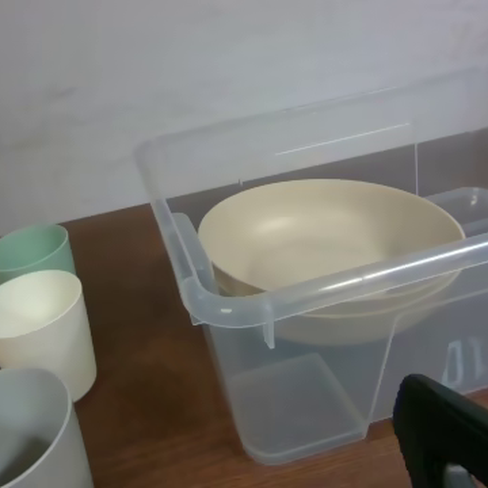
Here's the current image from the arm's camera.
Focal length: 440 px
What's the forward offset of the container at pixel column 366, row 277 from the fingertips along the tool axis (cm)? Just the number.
8.5
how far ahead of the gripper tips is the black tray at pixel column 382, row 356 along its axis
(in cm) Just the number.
Black tray not visible.
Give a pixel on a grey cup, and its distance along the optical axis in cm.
column 33, row 434, 25.7 cm
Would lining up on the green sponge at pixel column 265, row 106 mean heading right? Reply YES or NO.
Not in the image.
